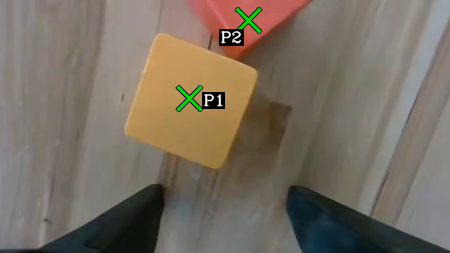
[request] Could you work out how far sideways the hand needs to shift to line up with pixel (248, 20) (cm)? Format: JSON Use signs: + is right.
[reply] {"right_cm": 0.2}
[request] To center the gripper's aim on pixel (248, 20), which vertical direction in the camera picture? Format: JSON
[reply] {"value": "up"}
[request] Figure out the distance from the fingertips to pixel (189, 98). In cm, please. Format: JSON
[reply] {"value_cm": 5.0}
